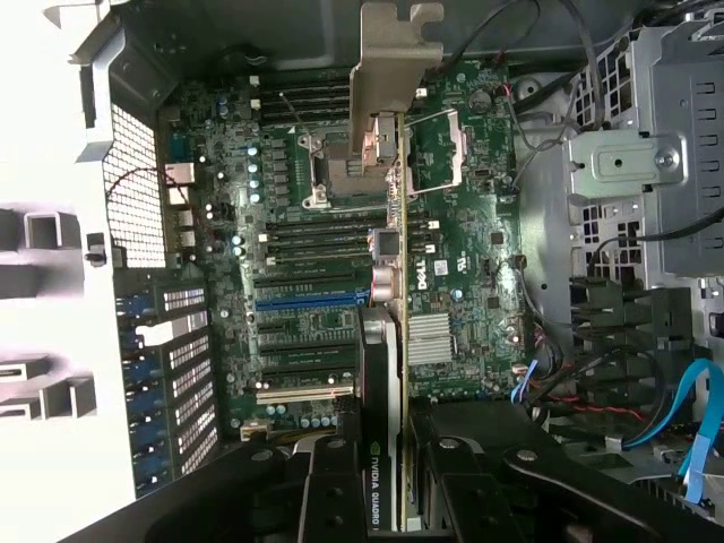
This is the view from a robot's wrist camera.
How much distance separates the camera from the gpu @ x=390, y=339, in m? 0.140 m
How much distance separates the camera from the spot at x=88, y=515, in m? 0.425 m
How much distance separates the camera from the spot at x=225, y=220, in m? 0.397 m
